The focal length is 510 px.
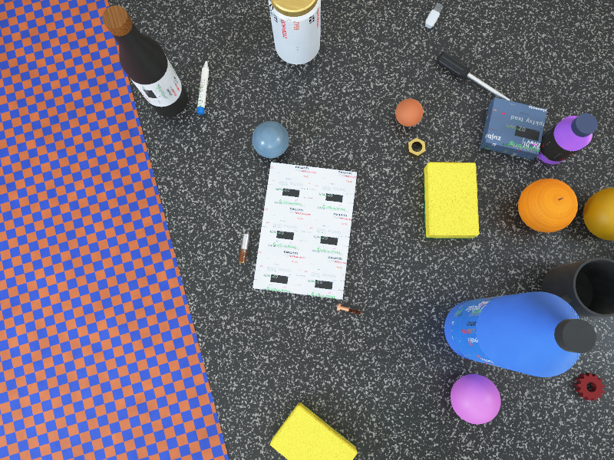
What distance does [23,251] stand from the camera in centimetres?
153.4

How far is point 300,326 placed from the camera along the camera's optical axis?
76.9 cm

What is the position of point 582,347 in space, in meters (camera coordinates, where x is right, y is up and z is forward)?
(0.245, -0.105, 0.455)

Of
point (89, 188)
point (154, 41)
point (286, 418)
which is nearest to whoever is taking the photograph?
point (154, 41)

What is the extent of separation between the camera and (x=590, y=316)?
27.16 inches

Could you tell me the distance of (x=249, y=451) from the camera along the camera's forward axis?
739 millimetres

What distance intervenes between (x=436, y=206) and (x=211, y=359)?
40.5 centimetres

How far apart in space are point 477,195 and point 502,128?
0.109 m

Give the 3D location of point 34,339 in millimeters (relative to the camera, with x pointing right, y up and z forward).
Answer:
(-791, -318, 1488)

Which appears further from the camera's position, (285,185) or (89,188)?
(89,188)

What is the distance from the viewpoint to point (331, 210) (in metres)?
0.785

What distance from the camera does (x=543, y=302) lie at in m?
0.518

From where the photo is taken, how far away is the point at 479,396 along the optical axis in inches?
26.91

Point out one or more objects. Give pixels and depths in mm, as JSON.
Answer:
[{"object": "plug", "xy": [434, 15], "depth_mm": 840}, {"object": "sponge", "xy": [450, 200], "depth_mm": 763}, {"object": "bottle", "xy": [146, 64], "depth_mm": 681}, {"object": "battery", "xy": [244, 248], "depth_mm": 780}]

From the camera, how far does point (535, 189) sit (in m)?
0.737

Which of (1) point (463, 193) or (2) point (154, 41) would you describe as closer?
(2) point (154, 41)

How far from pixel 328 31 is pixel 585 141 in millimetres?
433

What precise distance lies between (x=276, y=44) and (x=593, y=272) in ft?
1.932
